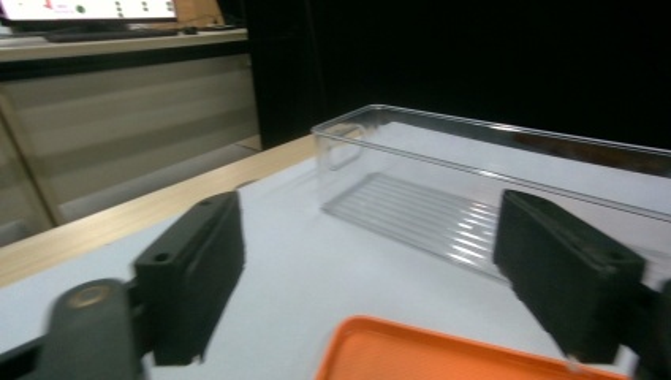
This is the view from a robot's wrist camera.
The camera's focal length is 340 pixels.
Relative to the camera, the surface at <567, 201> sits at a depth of 7.0 inches.
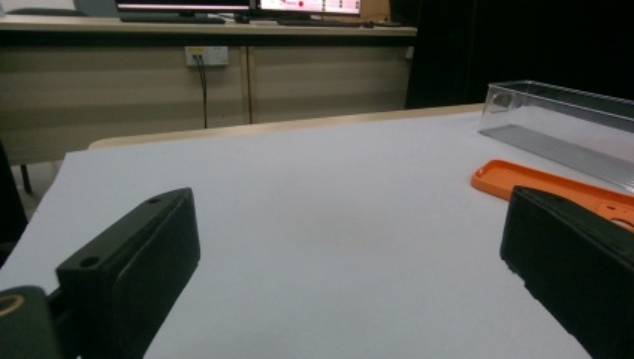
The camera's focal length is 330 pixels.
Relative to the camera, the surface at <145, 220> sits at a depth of 2.8 inches.
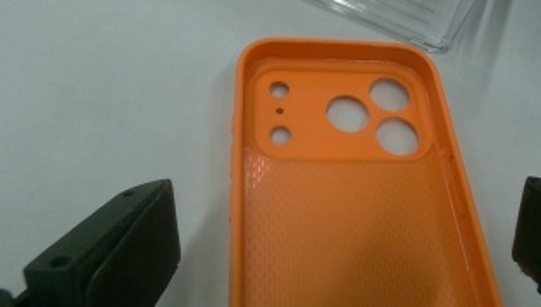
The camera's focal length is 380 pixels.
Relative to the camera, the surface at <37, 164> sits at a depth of 5.0 inches.
